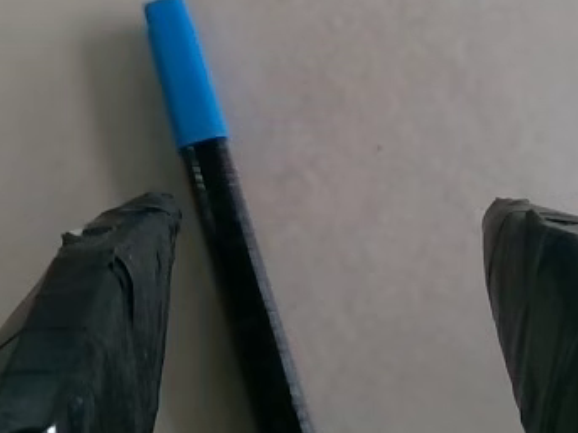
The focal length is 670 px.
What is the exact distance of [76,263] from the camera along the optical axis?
0.243 ft

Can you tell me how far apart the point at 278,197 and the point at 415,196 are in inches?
1.09

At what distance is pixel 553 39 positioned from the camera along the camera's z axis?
5.87 inches

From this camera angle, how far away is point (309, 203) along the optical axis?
0.434ft

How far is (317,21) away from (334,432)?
0.276 ft

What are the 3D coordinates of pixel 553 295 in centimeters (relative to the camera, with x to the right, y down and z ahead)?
(3.1, 0.9, 8.0)

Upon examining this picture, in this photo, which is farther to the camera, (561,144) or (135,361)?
(561,144)

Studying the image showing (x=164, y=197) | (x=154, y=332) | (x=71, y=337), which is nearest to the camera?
(x=71, y=337)

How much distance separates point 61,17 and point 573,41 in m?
0.113

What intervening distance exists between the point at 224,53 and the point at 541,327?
0.086 metres

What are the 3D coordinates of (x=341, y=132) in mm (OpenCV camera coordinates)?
(11, -18, 138)

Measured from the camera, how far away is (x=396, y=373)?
124mm

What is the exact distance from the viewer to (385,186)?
0.135 m

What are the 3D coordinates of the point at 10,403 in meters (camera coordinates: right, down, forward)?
(-0.025, 0.017, 0.060)

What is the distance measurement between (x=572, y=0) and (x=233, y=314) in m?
0.105

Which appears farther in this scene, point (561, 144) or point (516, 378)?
point (561, 144)

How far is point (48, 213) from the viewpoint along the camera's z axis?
0.126 meters

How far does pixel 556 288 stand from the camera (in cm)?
7.9

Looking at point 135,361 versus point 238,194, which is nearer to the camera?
point 135,361

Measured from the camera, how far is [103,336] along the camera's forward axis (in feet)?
0.221

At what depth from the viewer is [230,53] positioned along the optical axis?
0.457 feet

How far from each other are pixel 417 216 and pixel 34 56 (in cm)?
8.5

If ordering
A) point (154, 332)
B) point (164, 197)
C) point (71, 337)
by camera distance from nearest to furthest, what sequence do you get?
point (71, 337) → point (154, 332) → point (164, 197)
